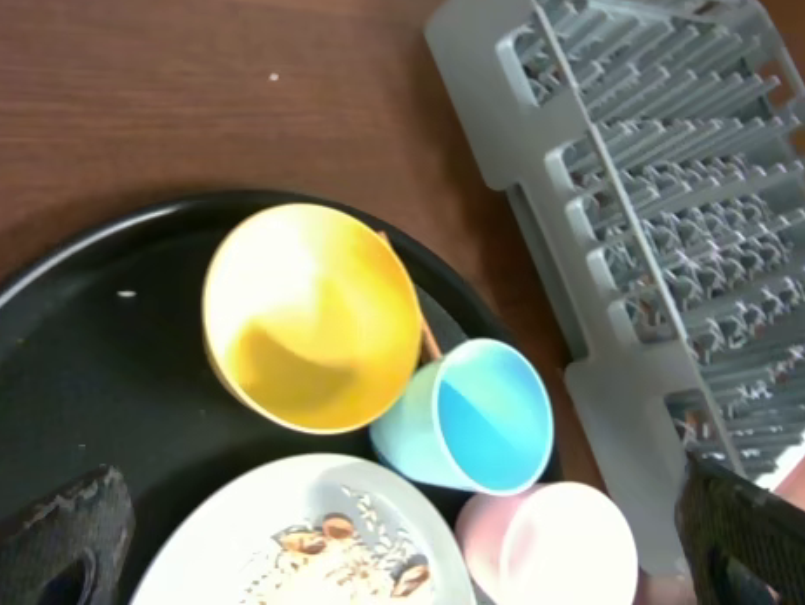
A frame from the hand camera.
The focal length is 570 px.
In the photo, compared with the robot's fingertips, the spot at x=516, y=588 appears lower.
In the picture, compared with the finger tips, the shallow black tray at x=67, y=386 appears higher.
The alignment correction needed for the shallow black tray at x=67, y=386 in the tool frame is 6.2 in left and 3.2 in down.
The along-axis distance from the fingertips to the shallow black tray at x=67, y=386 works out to 5.7 in.
